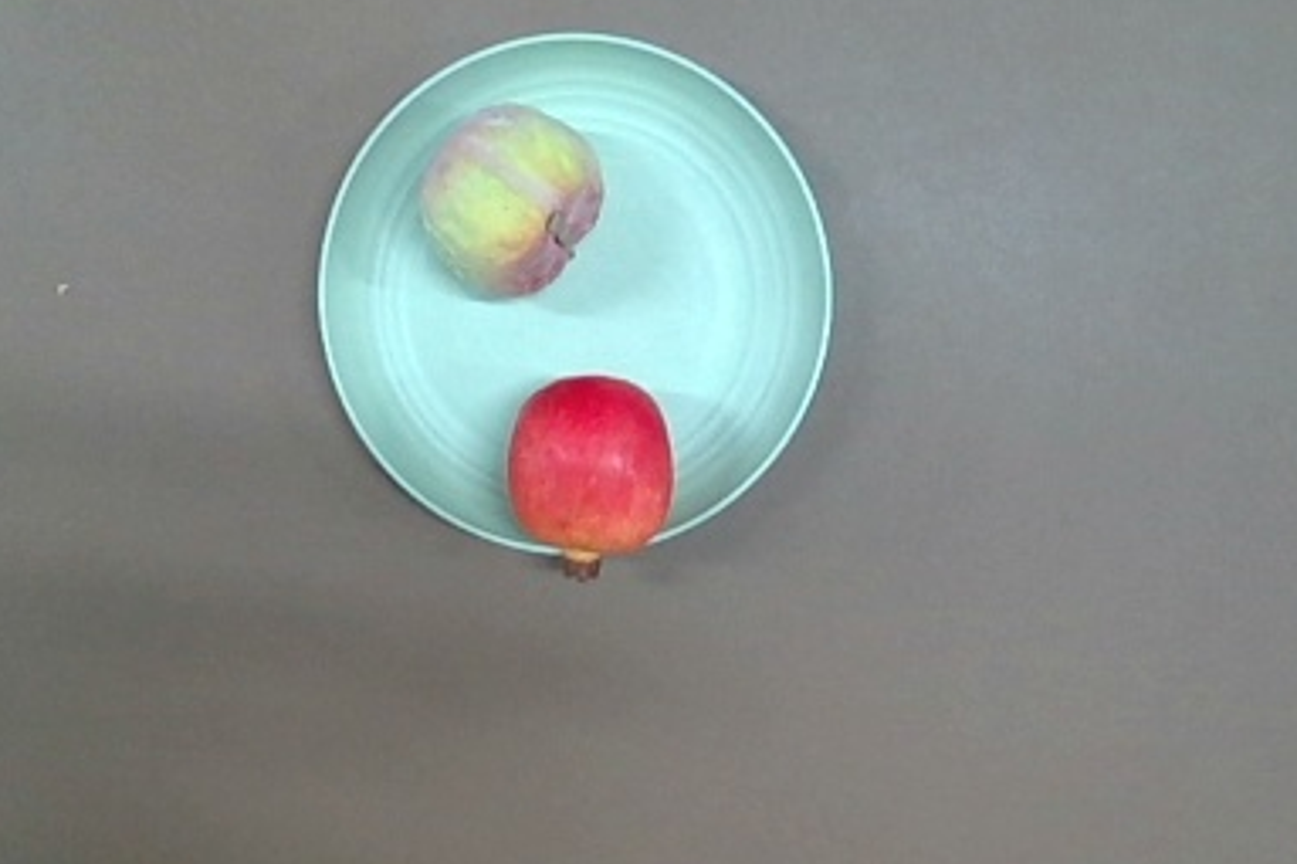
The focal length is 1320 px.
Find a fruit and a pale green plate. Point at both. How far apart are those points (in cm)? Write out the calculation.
Fruit: at (516, 177), depth ≈ 52.3 cm
Pale green plate: at (689, 296), depth ≈ 59.3 cm
Gap in the image plane ≈ 8.0 cm
Depth gap = 59.3 − 52.3 = 7.0 cm
Distance = √(gap in the image plane² + depth gap²) = √(8.0² + 7.0²) = 10.6 cm
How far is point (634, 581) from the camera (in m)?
0.620
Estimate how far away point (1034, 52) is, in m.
0.574
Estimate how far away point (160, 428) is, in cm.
61.2
